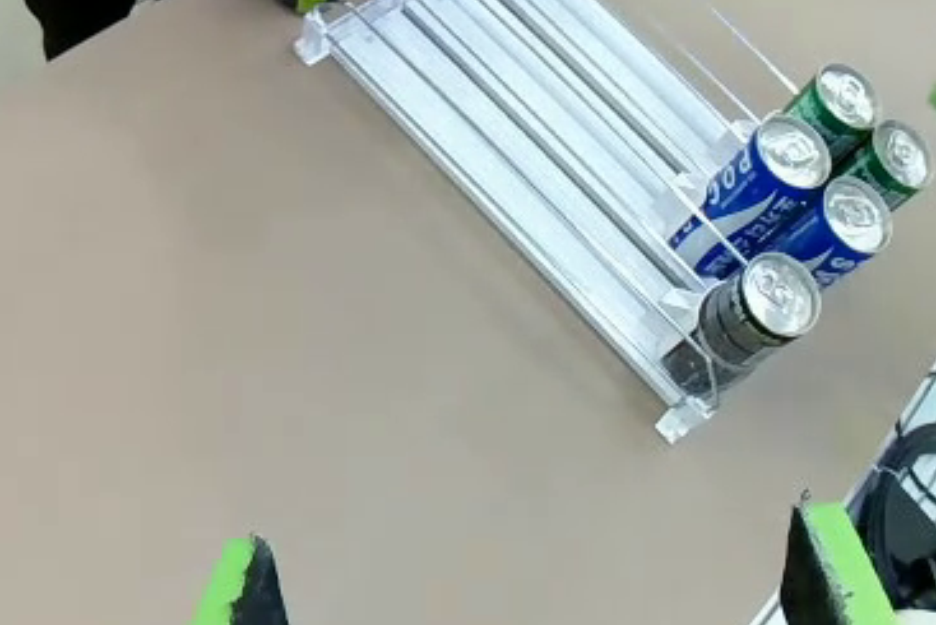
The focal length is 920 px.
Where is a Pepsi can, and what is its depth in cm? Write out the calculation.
Position in the image: (768, 182)
Endpoints: (723, 168), (782, 228)
Apparent size = √((782 − 723)² + (228 − 168)²) = 84 px
Real size ≈ 5.3 cm
Depth = focal length × real size / apparent size = 920 × 5.3 / 84 = 58.0 cm
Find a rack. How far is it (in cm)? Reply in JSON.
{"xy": [582, 126], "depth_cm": 67.1}
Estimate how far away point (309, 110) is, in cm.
62.5
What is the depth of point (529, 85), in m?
0.674
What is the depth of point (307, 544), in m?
0.512
